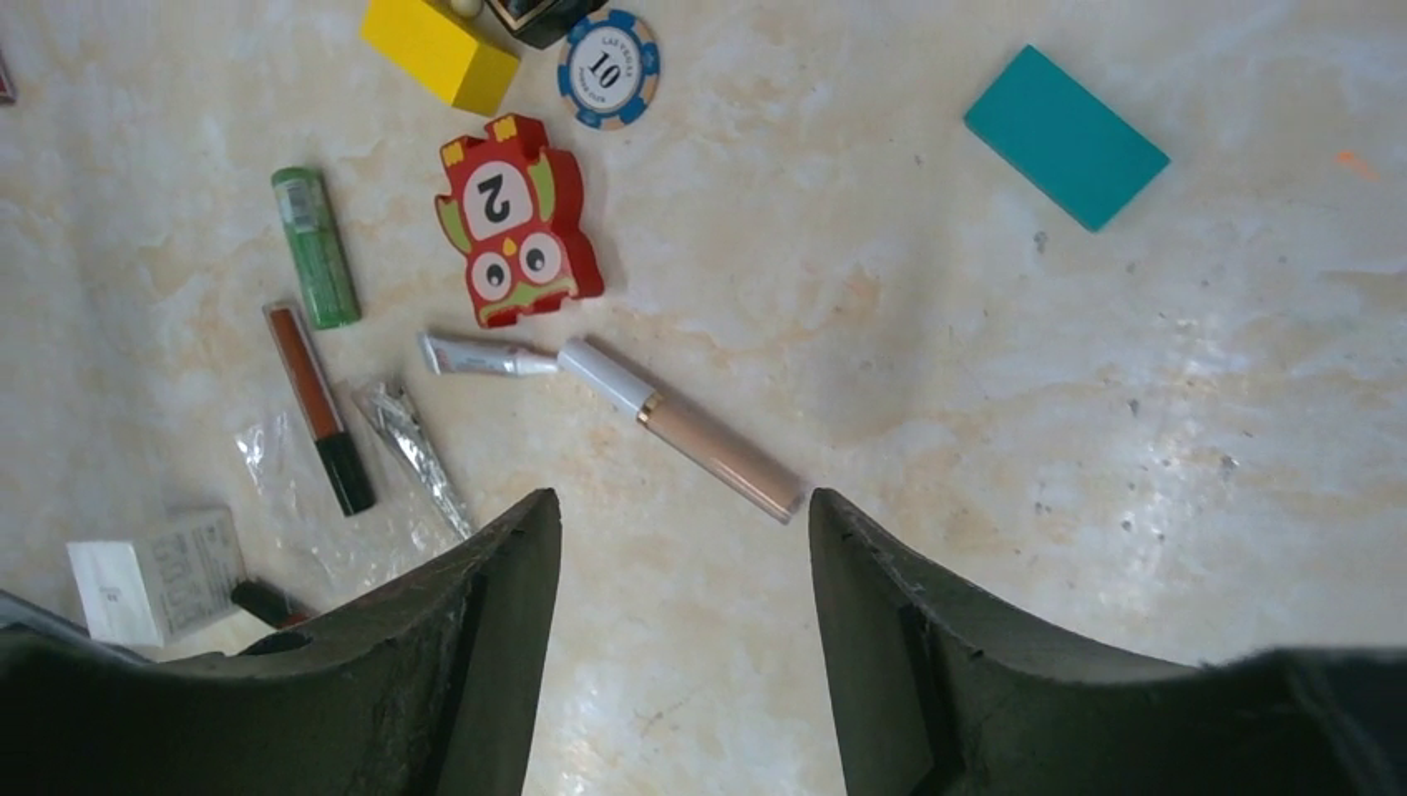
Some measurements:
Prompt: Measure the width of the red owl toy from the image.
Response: 2.1 in

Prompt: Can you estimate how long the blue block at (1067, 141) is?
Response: 1.9 in

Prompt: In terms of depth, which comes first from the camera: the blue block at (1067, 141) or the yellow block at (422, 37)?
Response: the blue block

